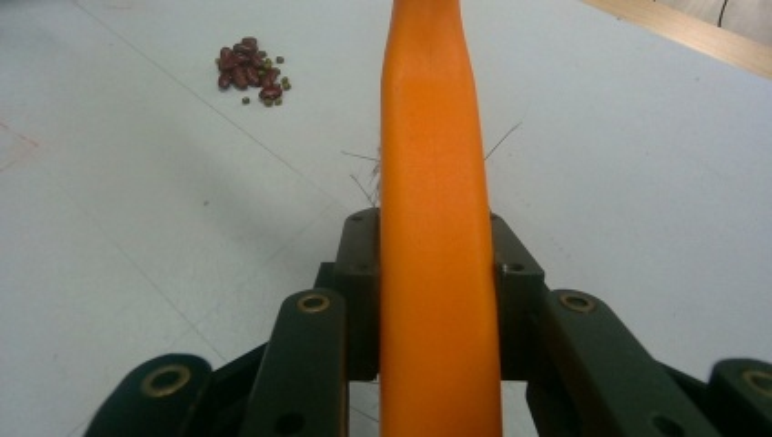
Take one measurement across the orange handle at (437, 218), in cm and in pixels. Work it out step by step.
True size ≈ 2.3 cm
Edge pixels: (381, 218), (488, 218)
Size in the image = 488 - 381 = 107 px
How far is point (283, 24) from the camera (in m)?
0.299
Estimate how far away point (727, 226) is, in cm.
22.7
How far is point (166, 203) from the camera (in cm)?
21.0
